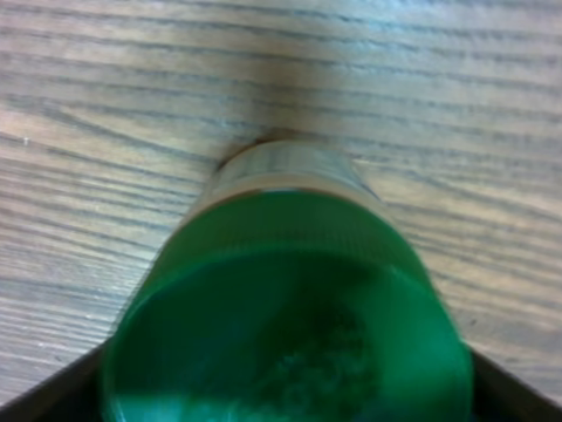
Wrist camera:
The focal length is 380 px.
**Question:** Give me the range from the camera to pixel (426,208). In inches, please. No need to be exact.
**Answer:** The depth of pixel (426,208) is 6 in.

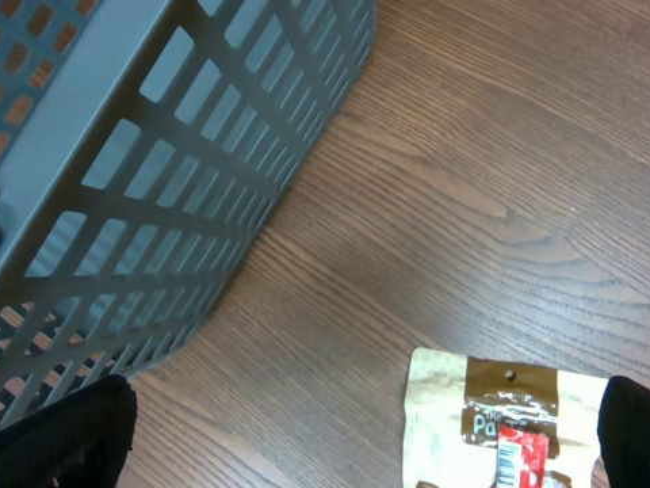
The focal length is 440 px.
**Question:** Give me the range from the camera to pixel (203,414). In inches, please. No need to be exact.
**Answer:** The depth of pixel (203,414) is 15 in.

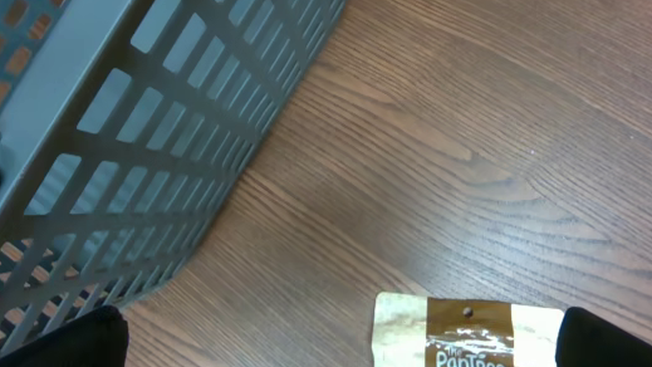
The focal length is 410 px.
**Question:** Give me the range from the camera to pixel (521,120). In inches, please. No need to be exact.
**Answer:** The depth of pixel (521,120) is 14 in.

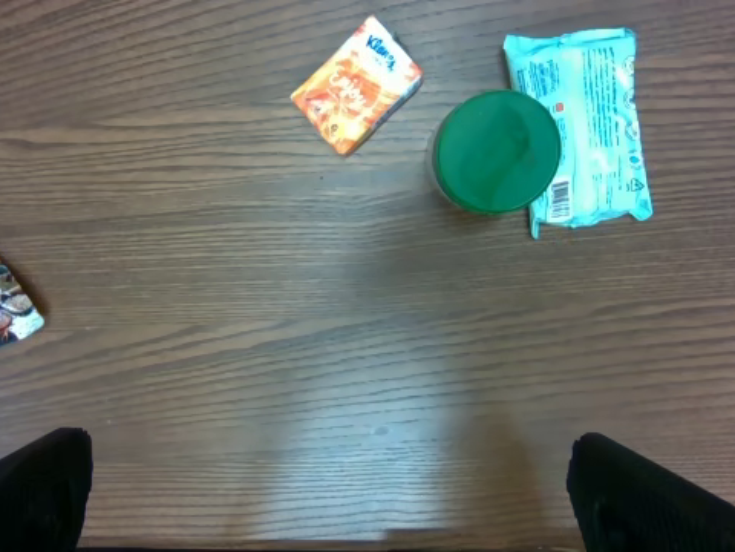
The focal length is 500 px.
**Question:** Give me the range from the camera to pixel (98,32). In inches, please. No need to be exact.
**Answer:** The depth of pixel (98,32) is 14 in.

